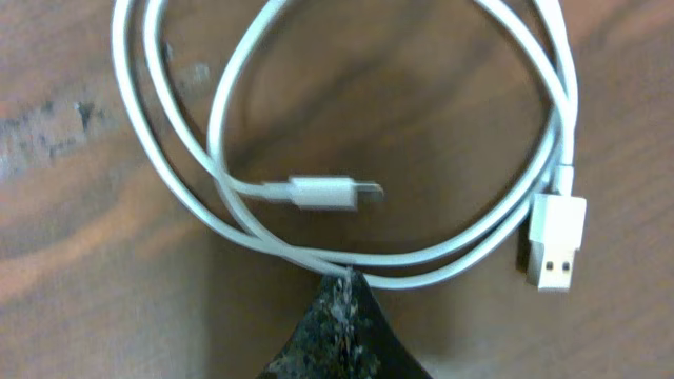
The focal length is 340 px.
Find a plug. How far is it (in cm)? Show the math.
Location: (558, 214)
Edges: (547, 290), (561, 196)
Span in the image = √((561 − 547)² + (290 − 196)²) = 95 px
Real span ≈ 2.7 cm
Distance from the camera = focal length × real span / span in the image = 340 × 2.7 / 95 = 9.7 cm
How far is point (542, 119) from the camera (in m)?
0.101
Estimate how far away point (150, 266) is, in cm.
9.9
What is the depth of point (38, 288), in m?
0.098
